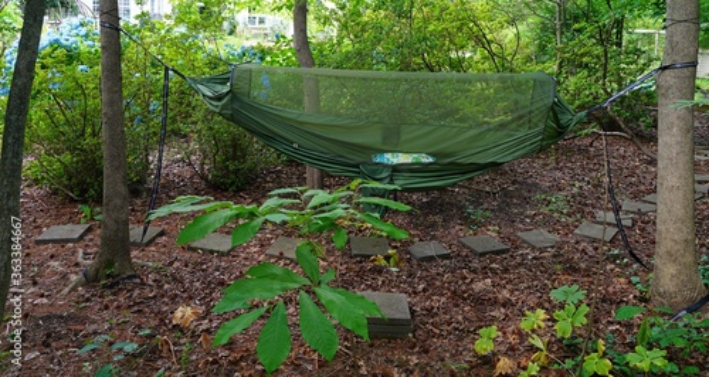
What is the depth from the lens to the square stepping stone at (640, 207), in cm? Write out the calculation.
Opposite edges: (620, 204), (656, 208)
Actual size across the view ≈ 24.4 cm
Size in pixels = √((656 - 620)² + (208 - 204)²) = 36 px
Focal length ≈ 510 px
Depth = focal length · actual size / size in pixels = 510 · 24.4 / 36 = 345.7 cm
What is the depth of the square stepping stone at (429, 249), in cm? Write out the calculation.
Opposite edges: (410, 254), (447, 249)
Actual size across the view ≈ 20.8 cm
Size in pixels = √((447 - 410)² + (254 - 249)²) = 37 px
Depth = focal length · actual size / size in pixels = 510 · 20.8 / 37 = 286.7 cm
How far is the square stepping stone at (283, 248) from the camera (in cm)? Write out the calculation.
Opposite edges: (265, 252), (295, 256)
Actual size across the view ≈ 16.7 cm
Size in pixels = √((295 - 265)² + (256 - 252)²) = 30 px
Depth = focal length · actual size / size in pixels = 510 · 16.7 / 30 = 283.9 cm
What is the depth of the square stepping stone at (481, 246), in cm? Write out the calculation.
Opposite edges: (459, 239), (509, 248)
Actual size across the view ≈ 29.1 cm
Size in pixels = √((509 - 459)² + (248 - 239)²) = 51 px
Depth = focal length · actual size / size in pixels = 510 · 29.1 / 51 = 291.0 cm
